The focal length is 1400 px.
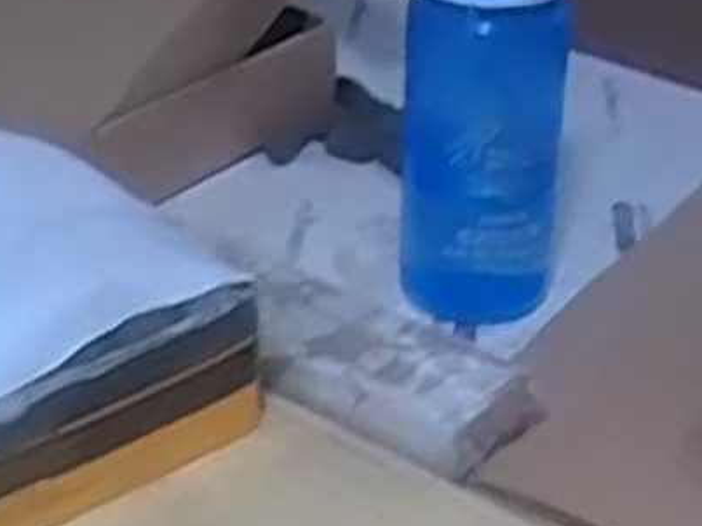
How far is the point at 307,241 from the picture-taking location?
3.365ft

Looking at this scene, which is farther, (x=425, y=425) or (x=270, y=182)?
(x=270, y=182)

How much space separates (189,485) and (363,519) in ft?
0.361

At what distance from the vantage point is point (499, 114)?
34.79 inches

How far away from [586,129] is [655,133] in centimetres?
6.6

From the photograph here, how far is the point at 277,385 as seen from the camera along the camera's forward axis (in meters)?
0.823

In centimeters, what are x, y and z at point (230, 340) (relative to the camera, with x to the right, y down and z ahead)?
(-6.6, 4.2, 76.8)

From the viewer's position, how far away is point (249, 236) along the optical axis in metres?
1.011

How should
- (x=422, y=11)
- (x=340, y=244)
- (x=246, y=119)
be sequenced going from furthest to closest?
(x=246, y=119)
(x=340, y=244)
(x=422, y=11)

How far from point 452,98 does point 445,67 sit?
0.020m

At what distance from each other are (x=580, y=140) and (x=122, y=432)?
67.6 cm

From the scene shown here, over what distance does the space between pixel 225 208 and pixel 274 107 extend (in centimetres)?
13.5

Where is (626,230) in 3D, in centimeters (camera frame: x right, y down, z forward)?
(21.2, -2.5, 106.9)

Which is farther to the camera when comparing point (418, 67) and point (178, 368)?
point (418, 67)

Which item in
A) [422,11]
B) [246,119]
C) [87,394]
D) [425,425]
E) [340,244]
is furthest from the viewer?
[246,119]

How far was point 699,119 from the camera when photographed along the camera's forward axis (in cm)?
125.3

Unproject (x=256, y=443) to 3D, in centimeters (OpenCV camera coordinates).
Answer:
(-5.5, 10.5, 81.7)

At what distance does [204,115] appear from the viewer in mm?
1148

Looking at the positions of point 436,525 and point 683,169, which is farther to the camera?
point 683,169

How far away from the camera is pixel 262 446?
0.813 meters

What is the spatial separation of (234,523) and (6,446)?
0.137 m

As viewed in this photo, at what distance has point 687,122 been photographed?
1.250 meters

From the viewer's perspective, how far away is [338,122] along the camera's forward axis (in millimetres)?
1180
